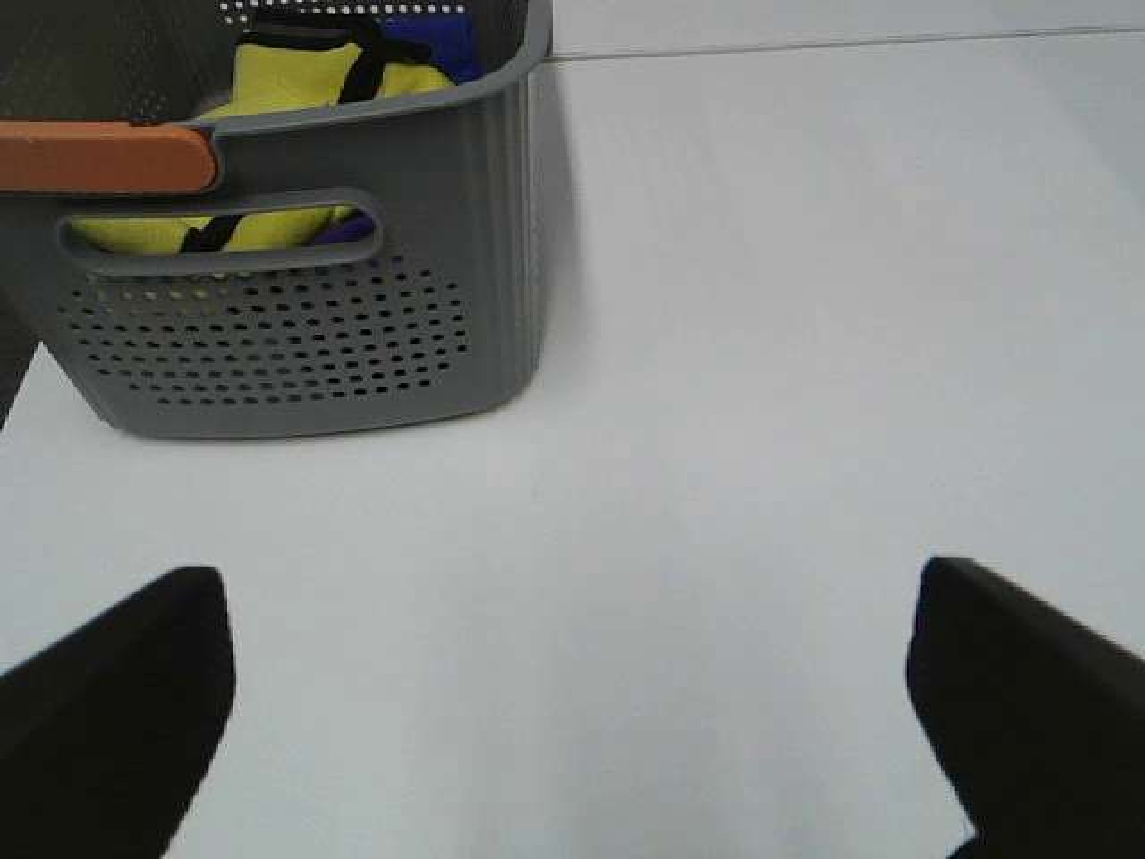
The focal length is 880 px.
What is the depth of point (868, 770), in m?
0.331
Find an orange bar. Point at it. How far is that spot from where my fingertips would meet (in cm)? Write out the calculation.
Where the fingertips would meet: pixel (568, 622), depth ≈ 12.1 cm
Orange bar: pixel (110, 158), depth ≈ 28.8 cm
Forward = object depth - fingertip depth = 28.8 - 12.1 = 16.7 cm
Right of the fingertips ≈ -14.8 cm
Down from the fingertips ≈ -10.7 cm
Distance = √(forward² + right² + down²) = √(16.7² + (-14.8)² + (-10.7)²) = 24.7 cm
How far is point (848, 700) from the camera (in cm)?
34.7
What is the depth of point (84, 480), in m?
0.422
